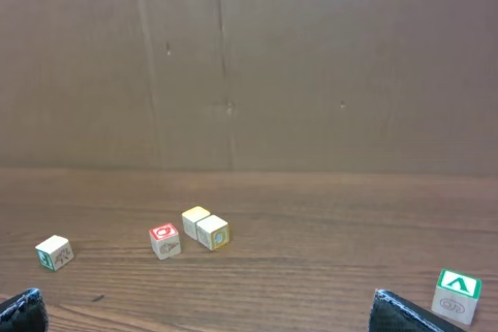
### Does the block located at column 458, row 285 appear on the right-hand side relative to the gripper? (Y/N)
Y

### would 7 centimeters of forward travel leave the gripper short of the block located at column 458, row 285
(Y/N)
Y

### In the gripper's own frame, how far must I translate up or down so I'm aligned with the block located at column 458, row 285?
down: 13.3 centimeters

